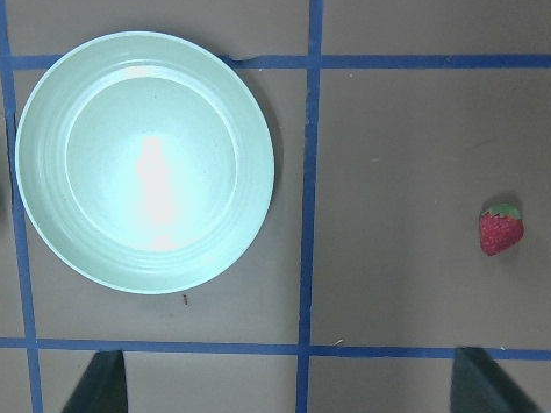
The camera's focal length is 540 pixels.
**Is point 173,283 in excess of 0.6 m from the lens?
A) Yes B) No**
B

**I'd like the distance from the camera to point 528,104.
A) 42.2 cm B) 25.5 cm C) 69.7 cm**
A

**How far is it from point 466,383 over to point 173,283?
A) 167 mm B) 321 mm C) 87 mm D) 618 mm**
B

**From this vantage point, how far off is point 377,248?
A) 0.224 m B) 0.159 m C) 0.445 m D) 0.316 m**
C

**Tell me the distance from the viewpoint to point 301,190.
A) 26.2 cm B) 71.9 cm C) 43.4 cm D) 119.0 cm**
C

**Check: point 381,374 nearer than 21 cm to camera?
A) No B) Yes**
A

